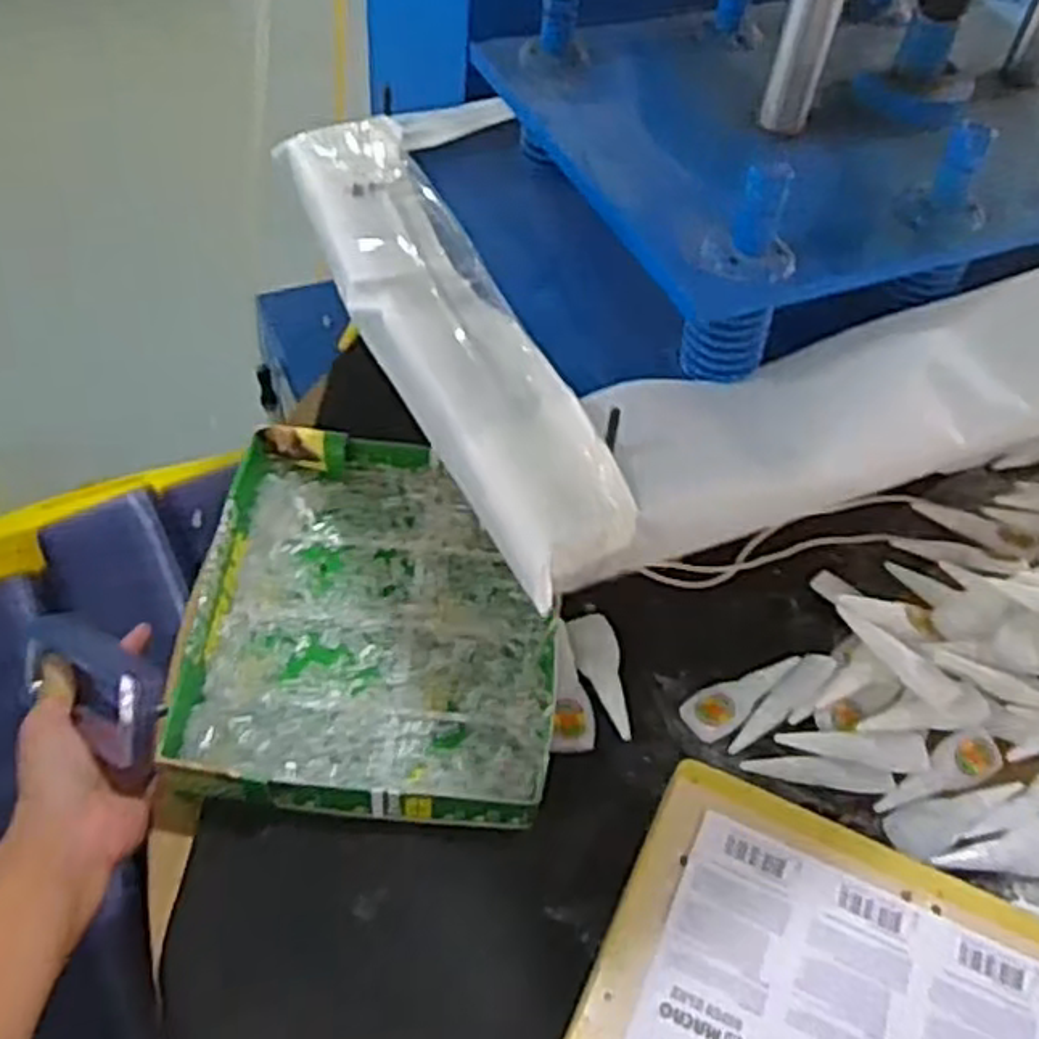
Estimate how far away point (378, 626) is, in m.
0.63
